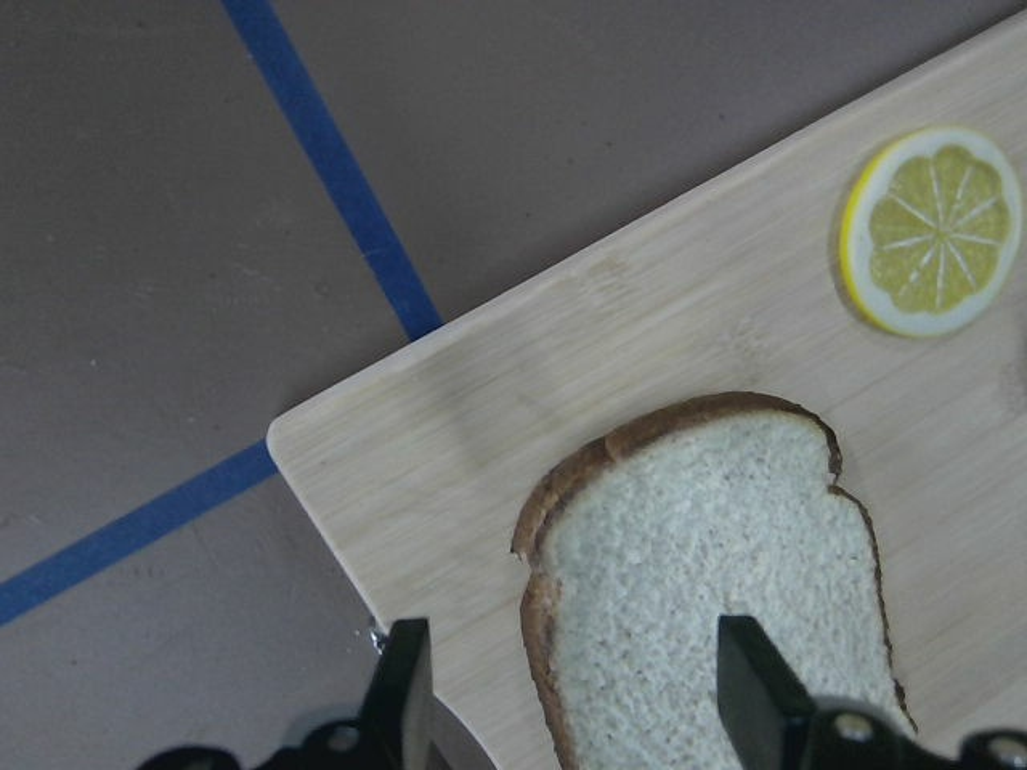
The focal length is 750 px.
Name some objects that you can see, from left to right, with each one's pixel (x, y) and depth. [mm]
1. wooden cutting board: [418, 469], 192 mm
2. bread slice: [674, 520], 199 mm
3. yellow lemon slice: [931, 231], 208 mm

